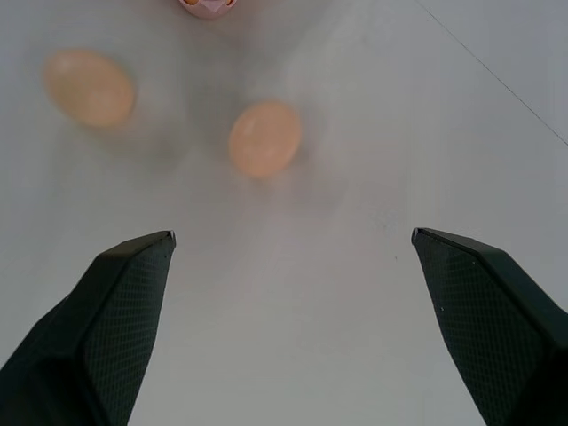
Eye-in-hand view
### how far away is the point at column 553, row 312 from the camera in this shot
Roughly 0.060 meters.

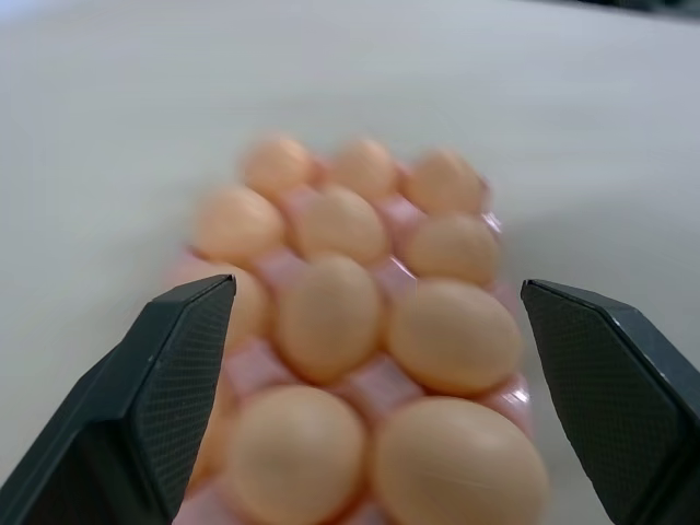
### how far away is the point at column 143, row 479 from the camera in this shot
Roughly 0.060 meters.

